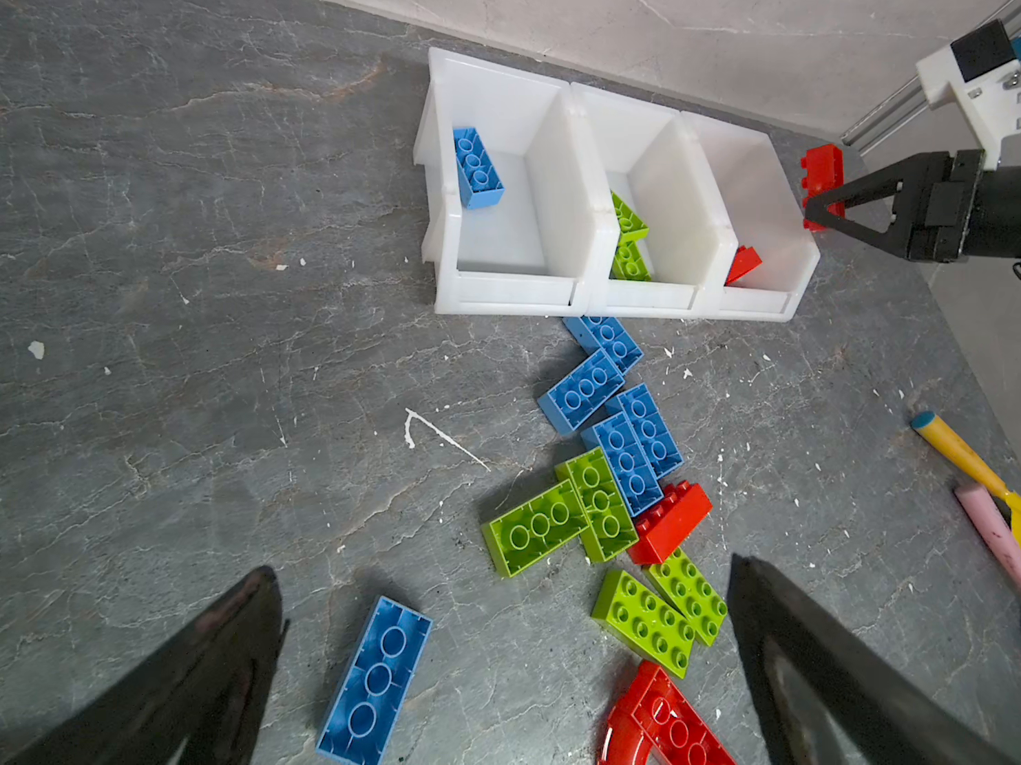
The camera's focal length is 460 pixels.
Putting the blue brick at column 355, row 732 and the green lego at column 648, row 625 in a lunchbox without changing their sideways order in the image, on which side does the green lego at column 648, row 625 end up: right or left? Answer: right
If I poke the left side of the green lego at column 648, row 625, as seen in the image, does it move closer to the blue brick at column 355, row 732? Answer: no
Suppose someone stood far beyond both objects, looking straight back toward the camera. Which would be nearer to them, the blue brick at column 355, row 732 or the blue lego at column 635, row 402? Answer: the blue lego
